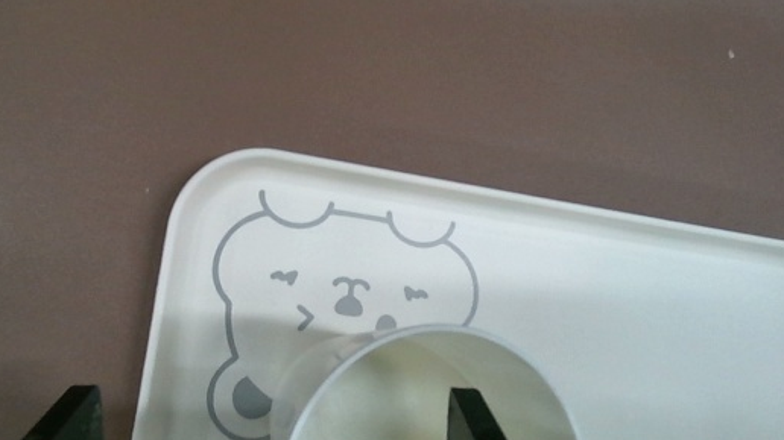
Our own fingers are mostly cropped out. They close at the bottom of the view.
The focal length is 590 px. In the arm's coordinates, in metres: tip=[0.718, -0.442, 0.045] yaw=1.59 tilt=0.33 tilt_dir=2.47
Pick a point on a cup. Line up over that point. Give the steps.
Cup: at (359, 414)
Spot straight below the gripper: (255, 394)
Error right in the picture ~ 0.038 m
Error up in the picture ~ -0.009 m
Picture right, in the arm's axes = (cos(yaw), sin(yaw)) = (cos(1.59), sin(1.59)) = (-0.019, 1.000)
Picture up, in the arm's axes = (-sin(yaw), cos(yaw)) = (-1.000, -0.019)
Move = error right * picture right + error up * picture up = 0.038 * (-0.019, 1.000) + (-0.009) * (-1.000, -0.019) = (0.008, 0.038) m
New position = tip + move = (0.718, -0.442) + (0.008, 0.038) = (0.726, -0.404) m
Distance to move = sqrt(0.008**2 + 0.038**2) = 0.039 m
Lined up to begin with (within 0.02 m)? 0.039 >= 0.02, so no
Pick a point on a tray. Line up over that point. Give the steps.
Tray: at (657, 323)
Spot straight below the gripper: (255, 394)
Error right in the picture ~ 0.169 m
Error up in the picture ~ 0.019 m
Picture right, in the arm's axes = (cos(yaw), sin(yaw)) = (cos(1.59), sin(1.59)) = (-0.019, 1.000)
Picture up, in the arm's axes = (-sin(yaw), cos(yaw)) = (-1.000, -0.019)
Move = error right * picture right + error up * picture up = 0.169 * (-0.019, 1.000) + 0.019 * (-1.000, -0.019) = (-0.022, 0.169) m
New position = tip + move = (0.718, -0.442) + (-0.022, 0.169) = (0.696, -0.273) m
Distance to move = sqrt((-0.022)**2 + 0.169**2) = 0.170 m
Lined up to begin with (within 0.02 m)? 0.170 >= 0.02, so no
